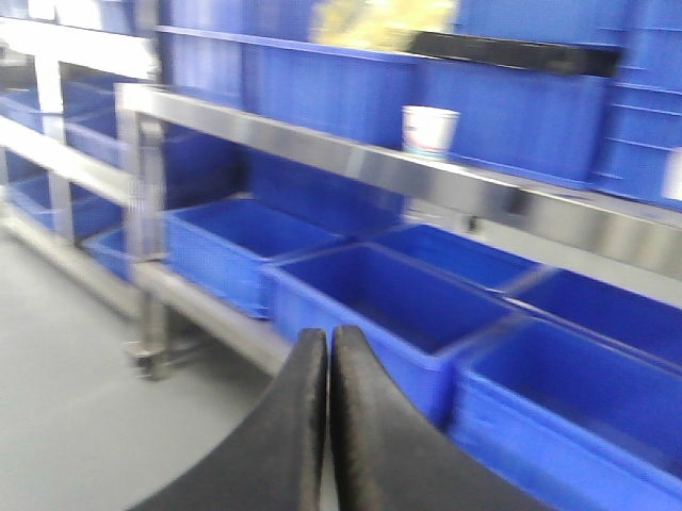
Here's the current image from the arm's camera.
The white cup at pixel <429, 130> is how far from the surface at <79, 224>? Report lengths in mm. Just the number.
1702
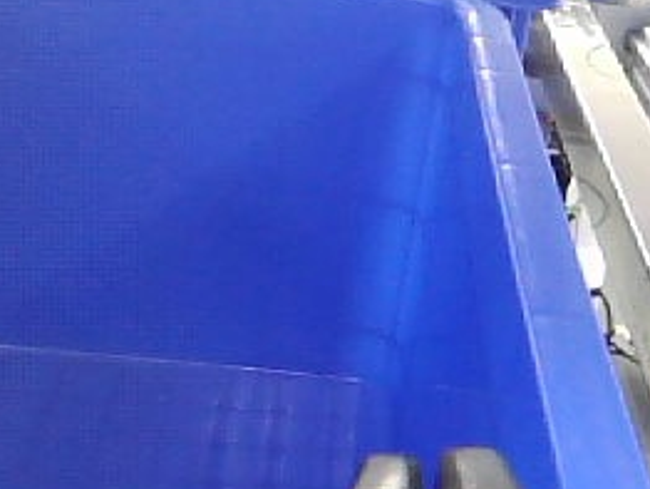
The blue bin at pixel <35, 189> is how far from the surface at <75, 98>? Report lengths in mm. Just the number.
40
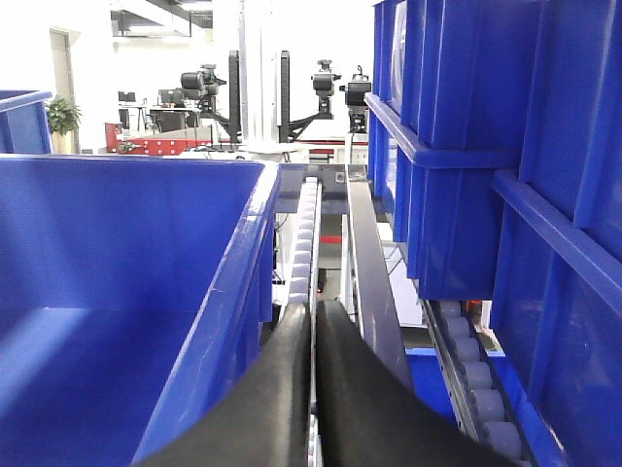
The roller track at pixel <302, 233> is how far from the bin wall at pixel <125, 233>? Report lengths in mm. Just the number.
297
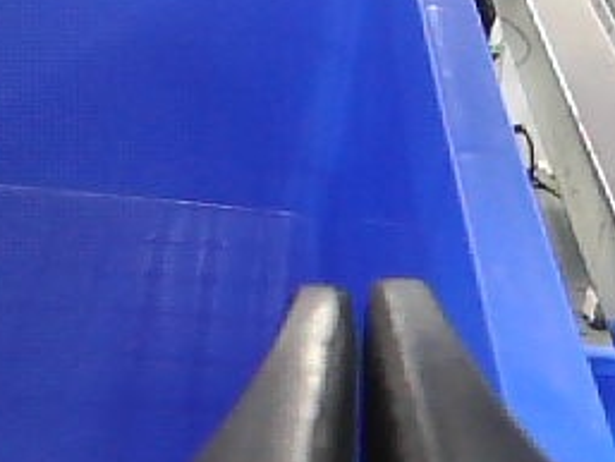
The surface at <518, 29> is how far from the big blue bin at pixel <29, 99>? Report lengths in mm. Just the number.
288
